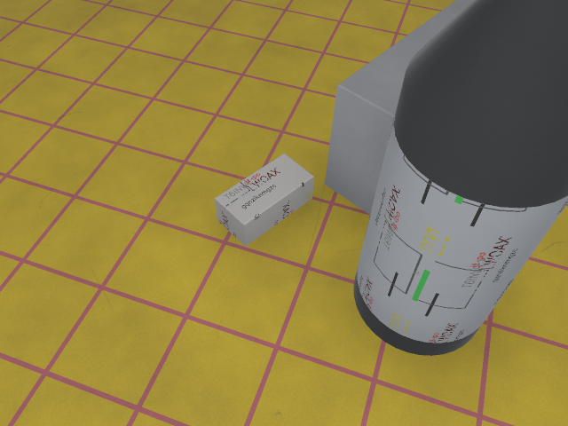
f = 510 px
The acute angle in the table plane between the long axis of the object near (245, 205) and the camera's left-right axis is 43 deg.
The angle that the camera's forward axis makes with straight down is 39 deg.
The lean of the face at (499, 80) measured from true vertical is 29 deg.
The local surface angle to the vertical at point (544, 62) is 29 deg.
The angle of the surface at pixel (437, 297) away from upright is 0 deg.
